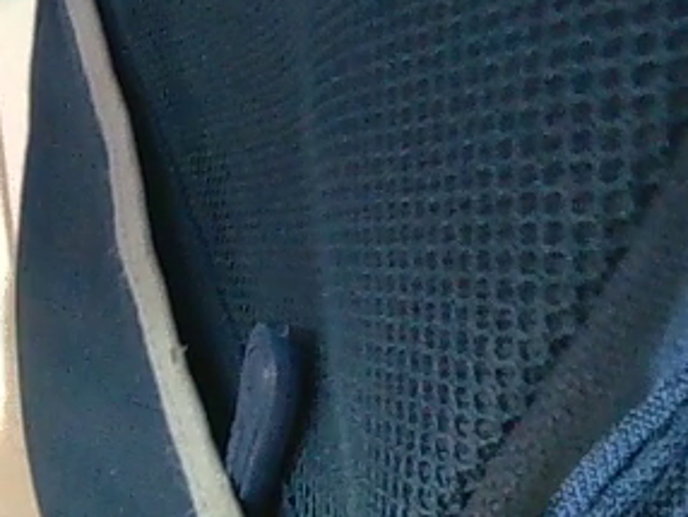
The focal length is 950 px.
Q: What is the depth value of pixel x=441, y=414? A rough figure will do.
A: About 0.08m.
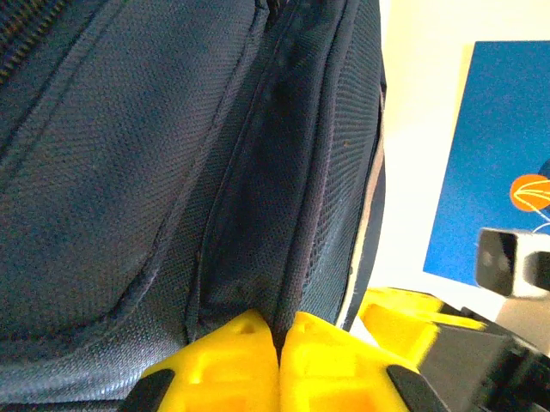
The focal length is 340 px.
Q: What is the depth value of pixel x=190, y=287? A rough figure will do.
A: About 0.09m.
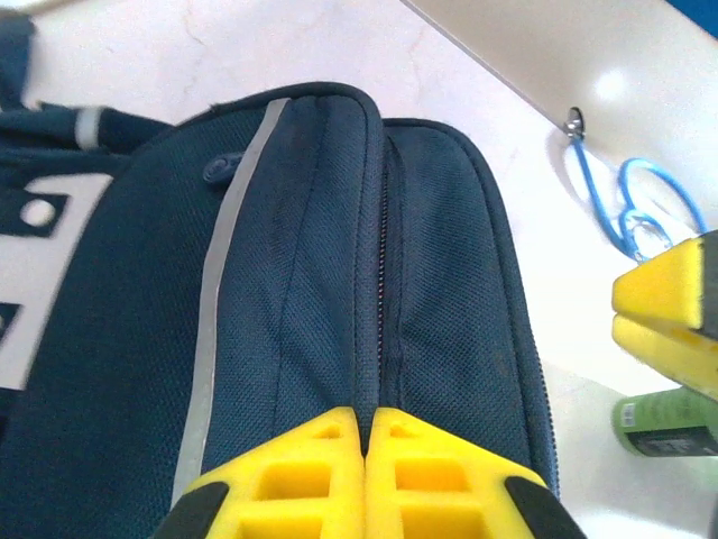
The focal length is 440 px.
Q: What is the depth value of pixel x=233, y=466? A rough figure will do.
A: About 0.07m.
